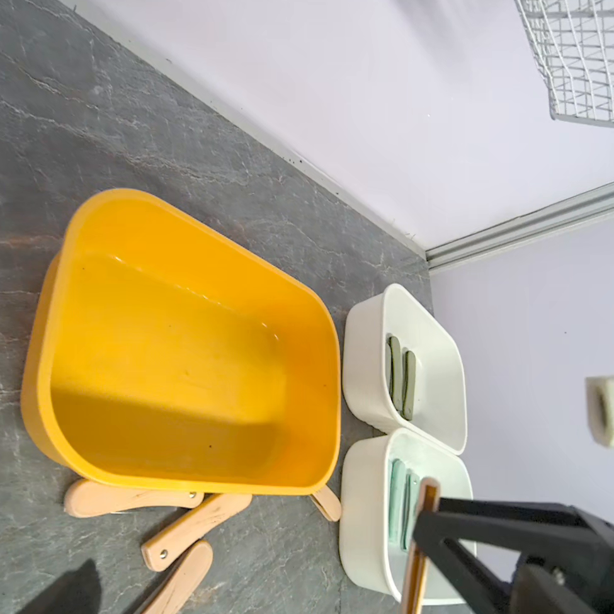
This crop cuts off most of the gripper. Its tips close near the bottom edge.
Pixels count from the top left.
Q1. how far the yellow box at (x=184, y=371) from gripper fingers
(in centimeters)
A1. 26.0 centimeters away.

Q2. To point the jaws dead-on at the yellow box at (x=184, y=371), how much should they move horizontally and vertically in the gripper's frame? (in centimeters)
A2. You'd move 8.5 centimeters left and 7.5 centimeters down.

